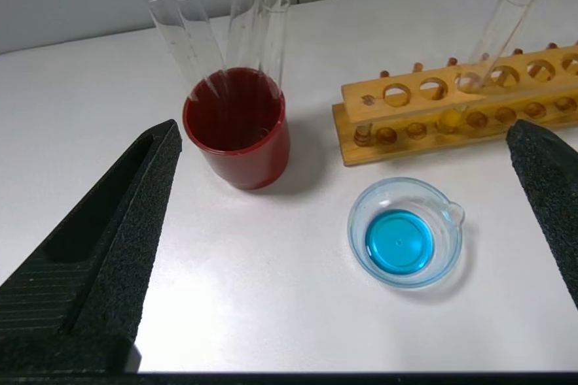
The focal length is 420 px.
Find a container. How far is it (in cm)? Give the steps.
Location: (406, 232)
Opposite edges: (353, 207), (457, 259)
Size in pixels = sqrt((457 - 353)^2 + (259 - 207)^2) = 116 px
Real size ≈ 9.8 cm
Distance = focal length * real size / size in pixels = 420 * 9.8 / 116 = 35.5 cm
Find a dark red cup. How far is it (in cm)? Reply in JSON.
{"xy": [238, 127], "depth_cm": 39.6}
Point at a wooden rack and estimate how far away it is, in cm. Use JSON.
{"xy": [552, 84], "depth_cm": 33.2}
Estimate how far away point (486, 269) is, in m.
0.35
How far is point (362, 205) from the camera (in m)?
0.37
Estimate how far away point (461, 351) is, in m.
0.33
